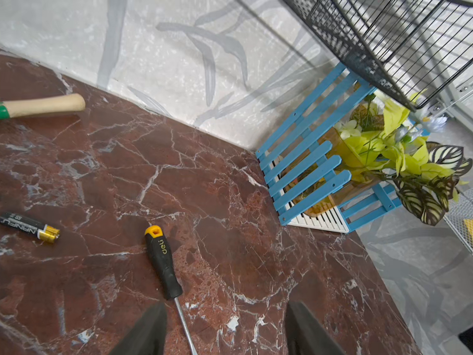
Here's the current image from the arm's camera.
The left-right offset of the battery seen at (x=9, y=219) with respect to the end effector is 20.5 centimetres to the left.
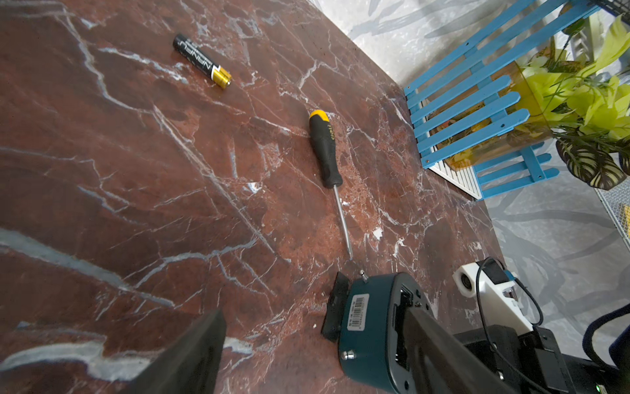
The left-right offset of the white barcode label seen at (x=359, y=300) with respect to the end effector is 4.3 centimetres to the right.
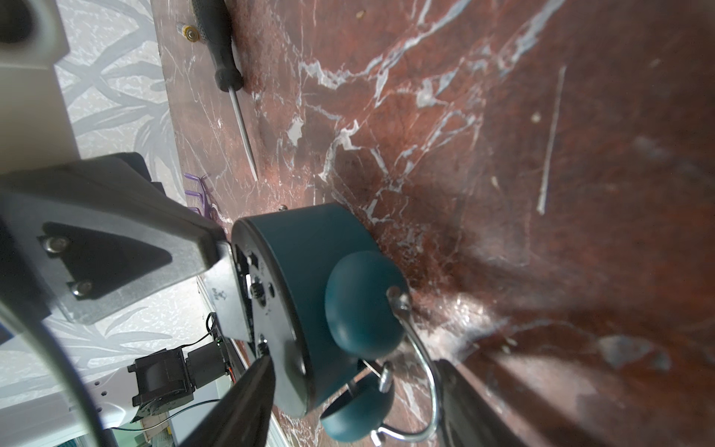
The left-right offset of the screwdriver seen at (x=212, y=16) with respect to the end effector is 10.9 centimetres to the left.
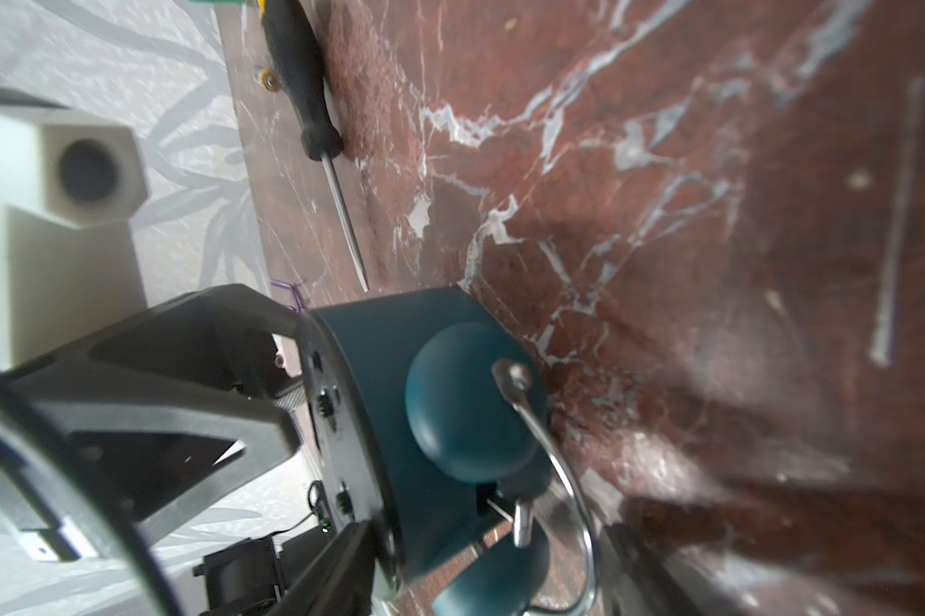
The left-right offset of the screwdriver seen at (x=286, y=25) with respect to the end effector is 10.5 centimetres to the left.
